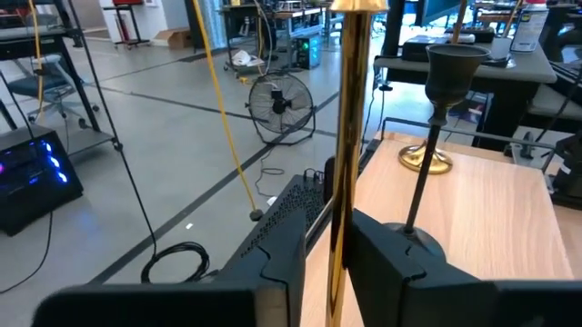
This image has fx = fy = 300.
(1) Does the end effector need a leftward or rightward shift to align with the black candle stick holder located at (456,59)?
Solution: Right
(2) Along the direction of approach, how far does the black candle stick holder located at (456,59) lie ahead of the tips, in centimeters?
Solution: Around 7.3 cm
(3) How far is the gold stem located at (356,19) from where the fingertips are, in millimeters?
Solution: Around 69 mm
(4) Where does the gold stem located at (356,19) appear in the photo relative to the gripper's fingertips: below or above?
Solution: Above
